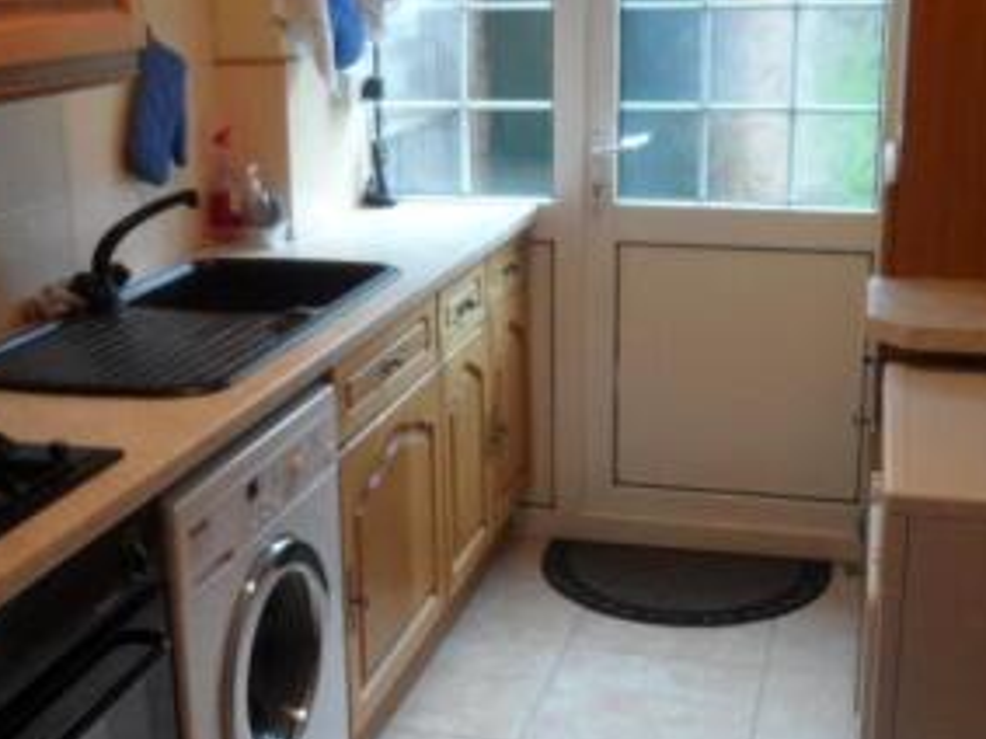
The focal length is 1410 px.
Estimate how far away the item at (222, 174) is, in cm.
337.8
